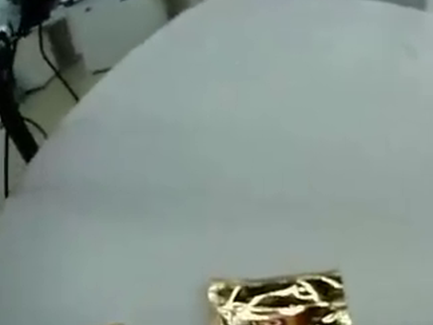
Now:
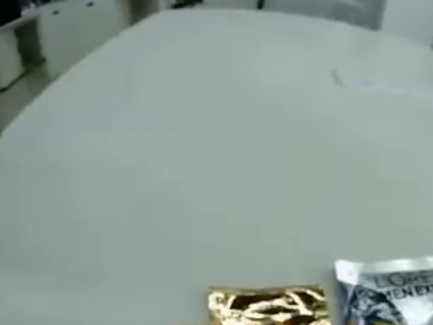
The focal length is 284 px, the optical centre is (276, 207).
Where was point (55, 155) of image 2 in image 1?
[163, 109]
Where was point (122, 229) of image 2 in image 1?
[274, 163]
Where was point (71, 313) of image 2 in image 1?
[234, 246]
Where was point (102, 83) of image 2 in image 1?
[188, 51]
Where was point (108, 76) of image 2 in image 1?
[192, 46]
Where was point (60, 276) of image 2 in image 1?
[211, 211]
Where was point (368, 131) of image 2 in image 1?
out of view
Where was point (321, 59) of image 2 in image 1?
[390, 33]
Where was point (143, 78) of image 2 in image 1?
[232, 45]
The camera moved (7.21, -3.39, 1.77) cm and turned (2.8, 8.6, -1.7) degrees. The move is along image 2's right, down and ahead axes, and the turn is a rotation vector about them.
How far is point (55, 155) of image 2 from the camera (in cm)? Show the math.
In image 1: (163, 109)
Lens distortion: too large to triangulate
Estimated depth ≈ 20.1 cm
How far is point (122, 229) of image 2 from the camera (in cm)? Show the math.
In image 1: (274, 163)
Lens distortion: too large to triangulate
Estimated depth ≈ 16.4 cm
